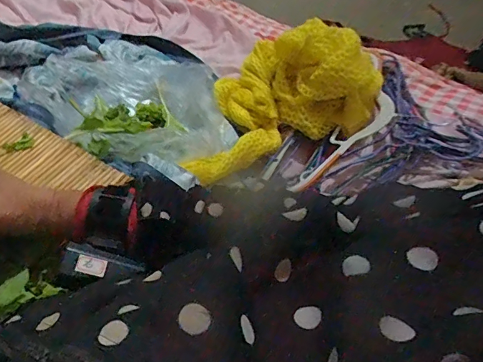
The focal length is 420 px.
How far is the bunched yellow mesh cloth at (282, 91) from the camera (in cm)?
59.5
